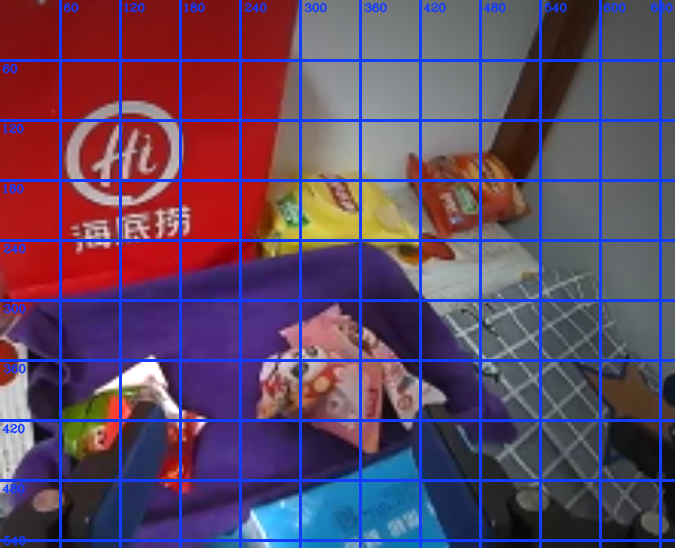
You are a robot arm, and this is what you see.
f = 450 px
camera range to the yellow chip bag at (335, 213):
18.5 inches
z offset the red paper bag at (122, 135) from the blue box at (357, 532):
1.7 inches
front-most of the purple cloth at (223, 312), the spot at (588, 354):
The purple cloth at (223, 312)
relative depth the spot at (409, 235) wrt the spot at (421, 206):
-3.8 inches
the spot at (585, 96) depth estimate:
22.0 inches
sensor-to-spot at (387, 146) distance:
22.4 inches
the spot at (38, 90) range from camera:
8.3 inches
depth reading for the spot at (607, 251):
23.4 inches
